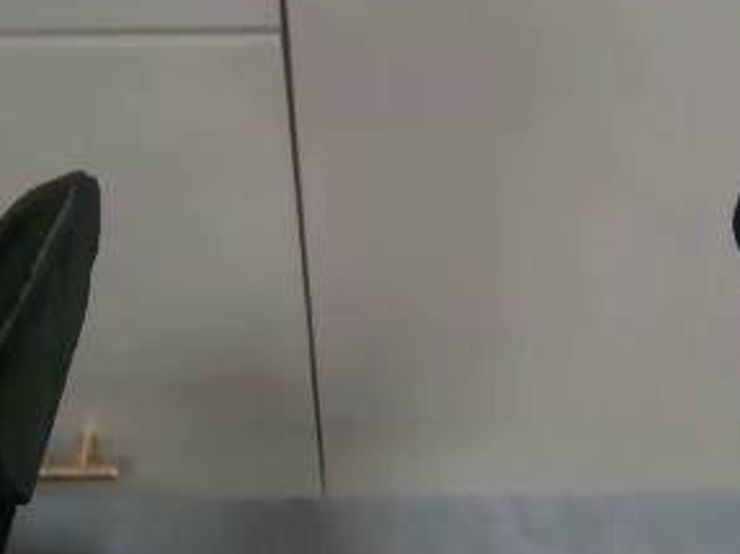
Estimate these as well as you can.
Checking: how far is pixel (114, 24) from my camera right now? Use inches. Return JSON.
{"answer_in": 12.8}
Checking: how far is pixel (341, 186) from my camera right now? Use inches. Return JSON.
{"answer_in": 16.2}
Checking: how far is pixel (449, 14) from my camera right now? Use inches. Return JSON.
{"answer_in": 13.0}
Checking: how far is pixel (184, 529) from my camera right now? Use inches. Return JSON.
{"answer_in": 31.5}
Checking: how far is pixel (199, 9) from my camera right now? Use inches. Return JSON.
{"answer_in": 12.7}
Checking: how far is pixel (447, 240) from my camera right now? Use inches. Return JSON.
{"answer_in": 17.8}
